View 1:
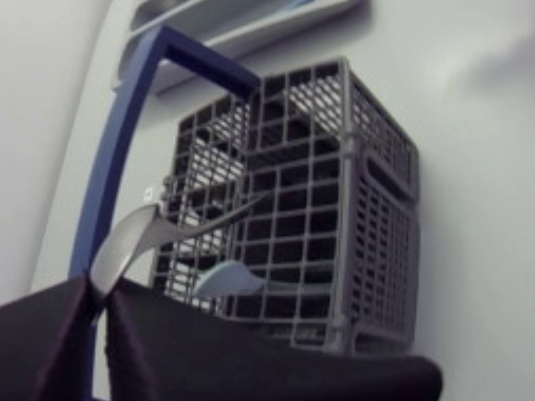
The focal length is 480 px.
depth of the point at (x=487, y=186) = 0.312 meters
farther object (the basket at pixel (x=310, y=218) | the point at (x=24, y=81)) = the point at (x=24, y=81)
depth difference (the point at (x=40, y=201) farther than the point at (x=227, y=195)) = 0.423 meters
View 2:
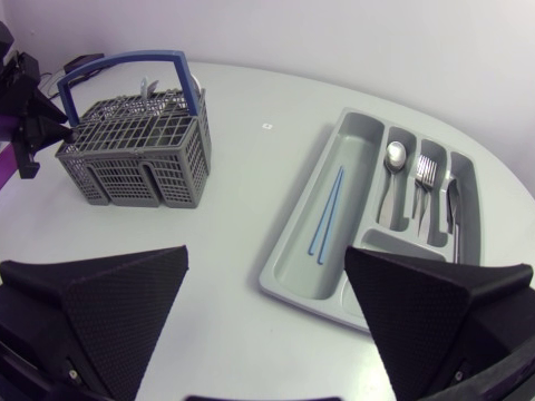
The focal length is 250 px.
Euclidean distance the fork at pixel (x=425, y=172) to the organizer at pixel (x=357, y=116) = 0.164 meters
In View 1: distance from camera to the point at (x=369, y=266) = 0.259 meters
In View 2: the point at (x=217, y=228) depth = 0.344 meters
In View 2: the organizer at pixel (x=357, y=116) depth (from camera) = 0.430 meters
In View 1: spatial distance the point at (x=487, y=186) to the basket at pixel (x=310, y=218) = 0.148 meters
